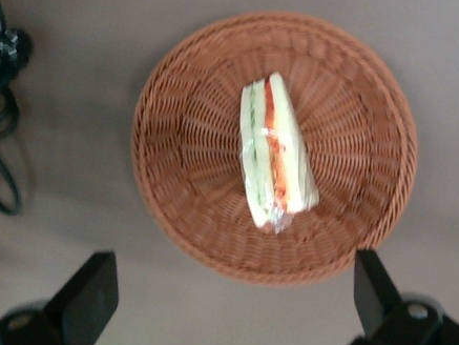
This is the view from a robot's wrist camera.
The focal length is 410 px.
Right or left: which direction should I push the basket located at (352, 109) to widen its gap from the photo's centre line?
right

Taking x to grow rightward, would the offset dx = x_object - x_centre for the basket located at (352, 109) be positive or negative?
positive

